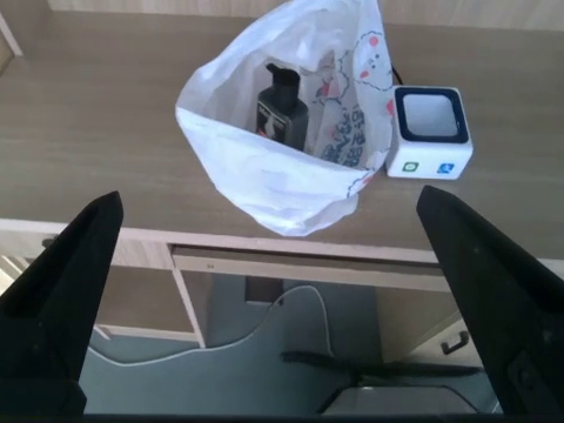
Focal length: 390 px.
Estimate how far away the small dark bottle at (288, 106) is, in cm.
47.0
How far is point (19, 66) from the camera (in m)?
0.659
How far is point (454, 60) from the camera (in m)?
0.658
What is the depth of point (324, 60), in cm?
60.3
